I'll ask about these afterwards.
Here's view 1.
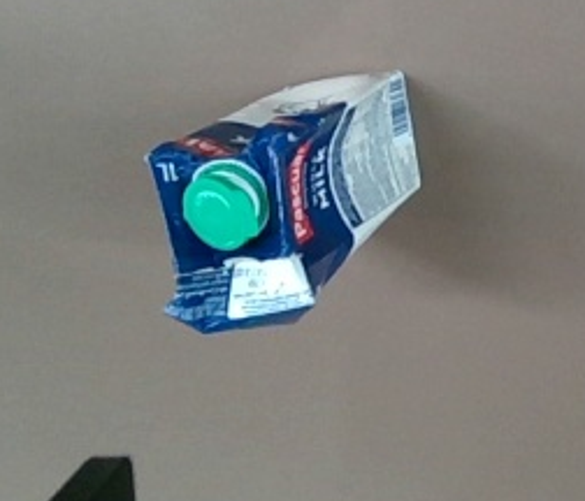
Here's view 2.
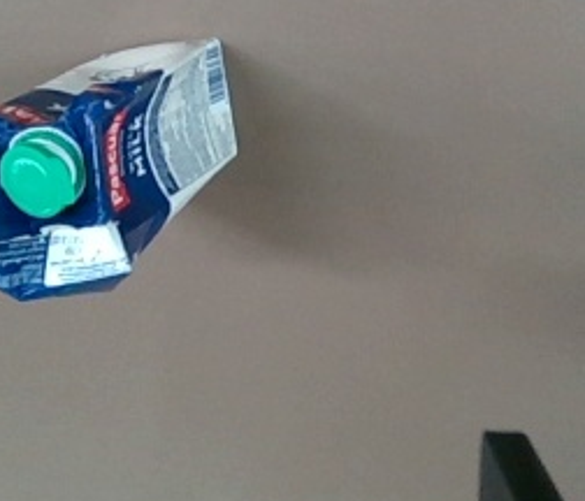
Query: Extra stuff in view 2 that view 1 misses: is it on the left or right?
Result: right
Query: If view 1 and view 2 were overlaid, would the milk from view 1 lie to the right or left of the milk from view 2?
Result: right
